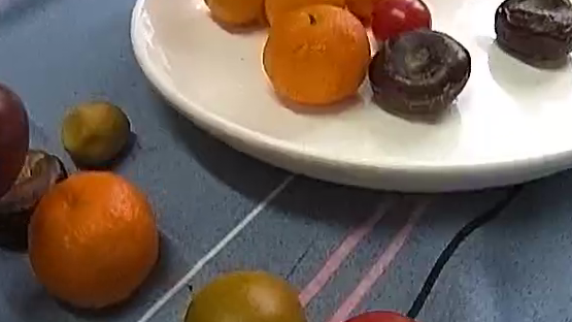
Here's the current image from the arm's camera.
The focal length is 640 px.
- Please work out how wide the dark fruit seen at (417, 71) is. Measure in cm. A rough figure will do. Just the number.
= 4
- The dark fruit seen at (417, 71) is how far from the camera (cm)? A rough figure will do. Just the number.
= 25
- Guess how far the white plate seen at (520, 123) is from the lens. Measure in cm. A rough figure will do. Just the number.
= 26
